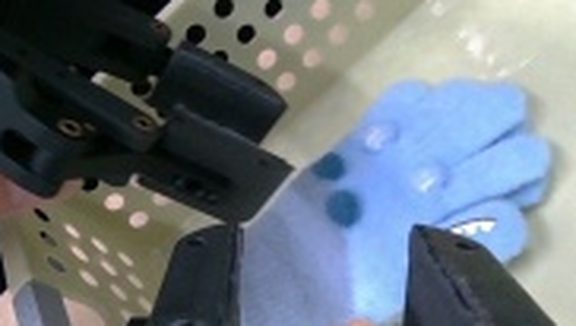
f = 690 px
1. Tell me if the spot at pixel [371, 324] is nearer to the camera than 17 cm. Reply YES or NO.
NO
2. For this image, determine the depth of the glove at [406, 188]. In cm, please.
24.4 cm
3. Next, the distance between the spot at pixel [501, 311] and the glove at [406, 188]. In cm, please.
16.7 cm
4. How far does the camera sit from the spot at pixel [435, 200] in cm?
23.7 cm
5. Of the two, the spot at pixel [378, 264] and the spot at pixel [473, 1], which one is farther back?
the spot at pixel [473, 1]
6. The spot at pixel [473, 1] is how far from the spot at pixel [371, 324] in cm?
15.6 cm
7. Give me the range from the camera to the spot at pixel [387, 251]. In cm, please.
23.3 cm
